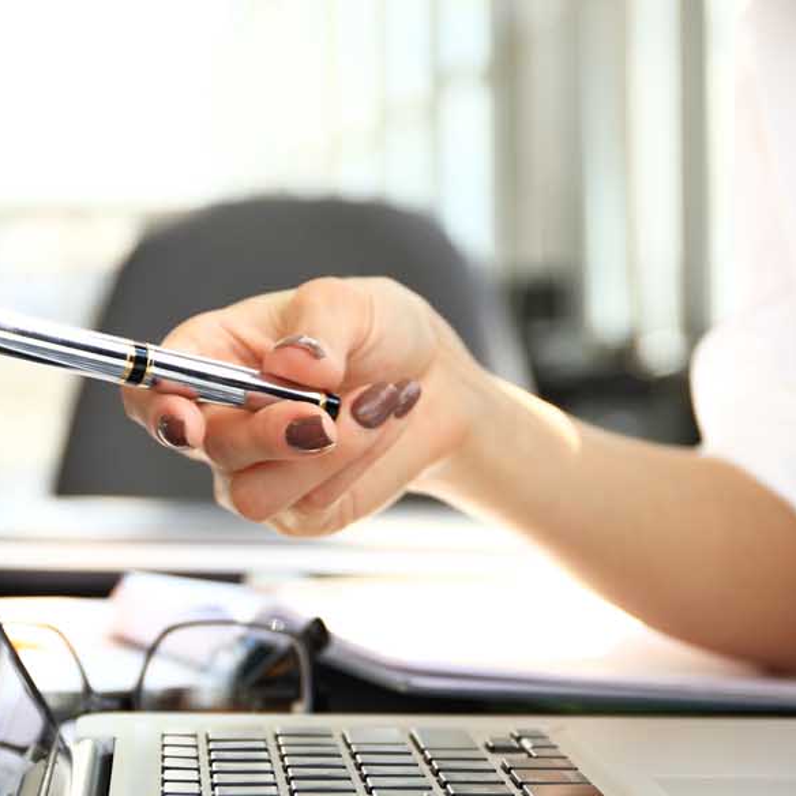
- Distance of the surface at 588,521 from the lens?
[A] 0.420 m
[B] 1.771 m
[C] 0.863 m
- C
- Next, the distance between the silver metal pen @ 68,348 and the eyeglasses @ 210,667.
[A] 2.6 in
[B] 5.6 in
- B
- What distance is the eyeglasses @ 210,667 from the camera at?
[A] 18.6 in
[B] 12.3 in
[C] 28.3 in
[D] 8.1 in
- C
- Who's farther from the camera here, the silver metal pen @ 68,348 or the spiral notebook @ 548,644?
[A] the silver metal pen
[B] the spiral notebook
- B
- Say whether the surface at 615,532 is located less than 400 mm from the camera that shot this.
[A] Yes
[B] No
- B
